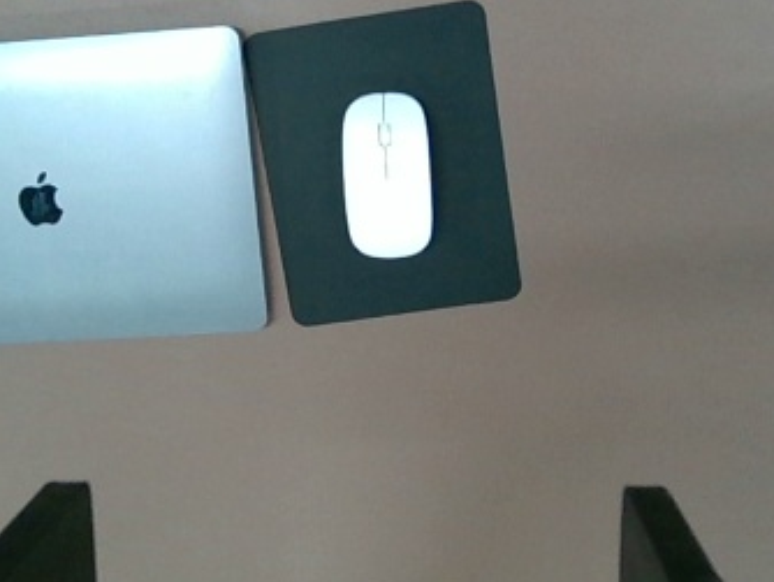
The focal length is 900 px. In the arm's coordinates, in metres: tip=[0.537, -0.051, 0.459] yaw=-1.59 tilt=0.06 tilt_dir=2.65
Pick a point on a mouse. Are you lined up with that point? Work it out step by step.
Mouse: at (385, 175)
Going straight down, the gripper lands at: (415, 194)
Offset right in the picture ≈ -0.019 m
Offset up in the picture ≈ 0.014 m
Picture right, in the arm's axes = (cos(yaw), sin(yaw)) = (cos(-1.59), sin(-1.59)) = (-0.019, -1.000)
Picture up, in the arm's axes = (-sin(yaw), cos(yaw)) = (1.000, -0.019)
Move = offset right × picture right + offset up × picture up = -0.019 × (-0.019, -1.000) + 0.014 × (1.000, -0.019) = (0.014, 0.019) m
New position = tip + move = (0.537, -0.051) + (0.014, 0.019) = (0.551, -0.032) m
Length of the move = √(0.014² + 0.019²) = 0.024 m
Lined up (within 0.02 m)? 0.024 ≥ 0.02, so no
